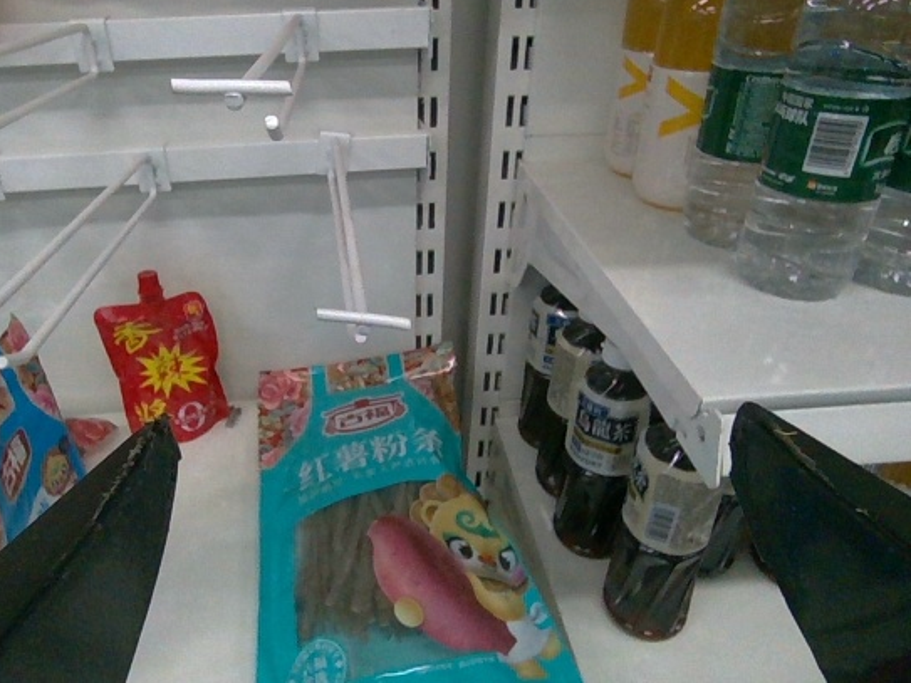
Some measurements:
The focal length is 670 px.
> Please report the distance between the fingertips and the bottle at column 760, row 19.
[A] 393 millimeters
[B] 203 millimeters
[A] 393 millimeters
